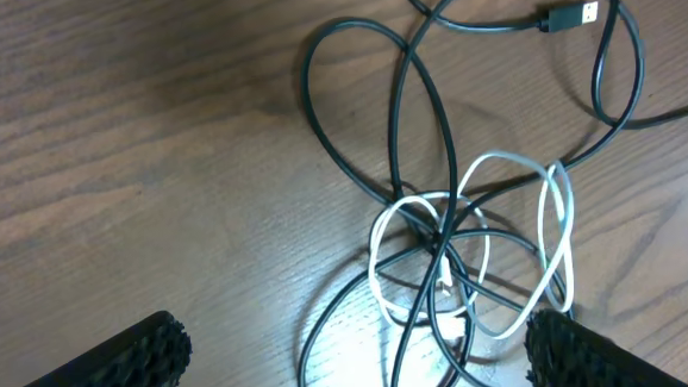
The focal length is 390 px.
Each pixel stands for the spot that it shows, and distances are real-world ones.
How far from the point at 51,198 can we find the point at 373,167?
0.595 feet

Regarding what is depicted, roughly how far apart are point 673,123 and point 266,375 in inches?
13.00

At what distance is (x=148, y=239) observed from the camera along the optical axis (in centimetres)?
22.3

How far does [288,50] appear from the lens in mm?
231

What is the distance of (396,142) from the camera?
0.242 meters

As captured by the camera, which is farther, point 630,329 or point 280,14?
point 630,329

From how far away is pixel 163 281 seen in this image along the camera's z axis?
22.5 centimetres

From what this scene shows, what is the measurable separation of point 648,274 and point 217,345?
11.75 inches

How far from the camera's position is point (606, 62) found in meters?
0.261

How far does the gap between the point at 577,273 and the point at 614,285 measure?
3.1 centimetres

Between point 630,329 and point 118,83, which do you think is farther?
point 630,329

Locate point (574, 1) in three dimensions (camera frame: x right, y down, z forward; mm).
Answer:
(157, -130, 257)

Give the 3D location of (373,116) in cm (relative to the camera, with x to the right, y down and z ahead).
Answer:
(1.8, -4.8, 23.9)

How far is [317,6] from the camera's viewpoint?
0.233 meters

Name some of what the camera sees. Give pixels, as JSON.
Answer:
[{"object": "white cord", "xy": [560, 225]}, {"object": "black cord", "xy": [564, 16]}]

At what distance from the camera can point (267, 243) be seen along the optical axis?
23.3 centimetres

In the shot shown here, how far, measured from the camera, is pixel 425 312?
24.7 cm
